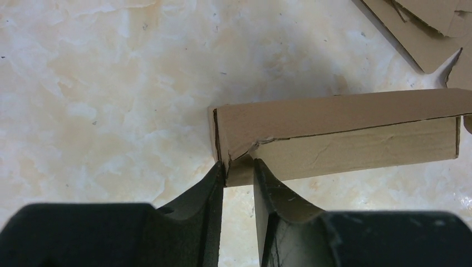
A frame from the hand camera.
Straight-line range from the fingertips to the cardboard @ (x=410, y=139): 12cm.
